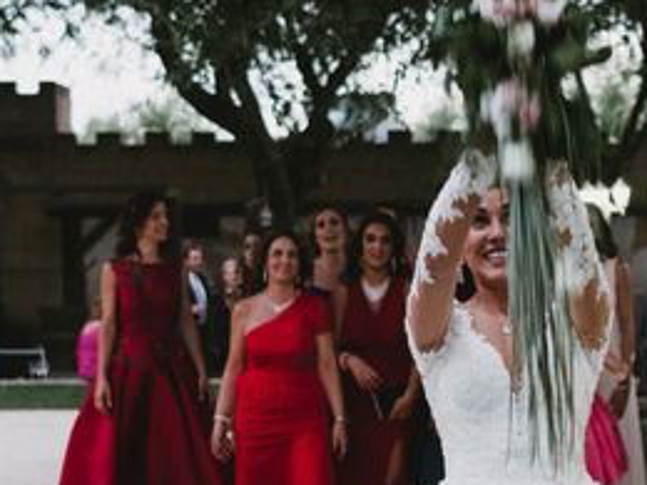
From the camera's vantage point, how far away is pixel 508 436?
3.99 meters

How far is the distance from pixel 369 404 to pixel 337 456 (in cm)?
42

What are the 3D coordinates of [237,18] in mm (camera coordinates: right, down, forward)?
(-663, -1737, 12849)

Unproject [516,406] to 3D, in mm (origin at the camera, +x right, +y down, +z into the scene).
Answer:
(463, 395, 3954)

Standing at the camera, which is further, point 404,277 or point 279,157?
point 279,157

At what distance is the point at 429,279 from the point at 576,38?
2.22 ft

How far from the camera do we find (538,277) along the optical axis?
3.72 metres

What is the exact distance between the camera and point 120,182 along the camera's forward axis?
3284 centimetres

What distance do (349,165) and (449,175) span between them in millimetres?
29043

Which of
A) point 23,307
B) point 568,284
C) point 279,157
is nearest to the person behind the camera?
point 568,284

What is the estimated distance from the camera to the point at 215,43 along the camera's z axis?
58.2ft

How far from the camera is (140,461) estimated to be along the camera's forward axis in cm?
957

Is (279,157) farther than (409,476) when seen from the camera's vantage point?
Yes

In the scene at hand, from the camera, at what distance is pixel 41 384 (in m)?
24.5

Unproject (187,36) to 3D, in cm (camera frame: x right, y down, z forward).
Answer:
(-162, -248, 1992)

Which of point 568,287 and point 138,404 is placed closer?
point 568,287

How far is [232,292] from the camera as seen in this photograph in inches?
427

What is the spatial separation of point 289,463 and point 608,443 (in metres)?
1.68

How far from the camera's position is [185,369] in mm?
9734

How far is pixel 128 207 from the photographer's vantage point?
9449 mm

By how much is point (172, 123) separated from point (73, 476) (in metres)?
52.9

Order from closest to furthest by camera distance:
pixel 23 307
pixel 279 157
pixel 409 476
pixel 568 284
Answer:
pixel 568 284, pixel 409 476, pixel 279 157, pixel 23 307

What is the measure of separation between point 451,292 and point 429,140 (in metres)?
30.0
